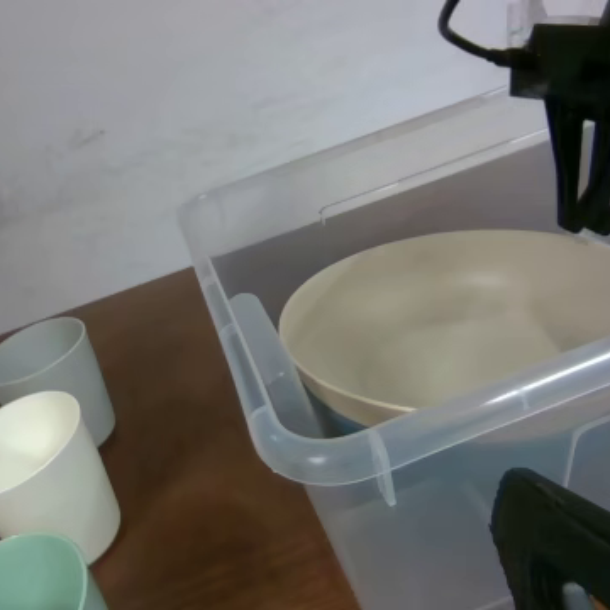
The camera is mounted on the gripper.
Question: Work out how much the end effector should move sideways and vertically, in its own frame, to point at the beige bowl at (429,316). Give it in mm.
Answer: 130 mm right, then 97 mm down

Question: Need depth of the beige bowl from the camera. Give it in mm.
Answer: 371 mm

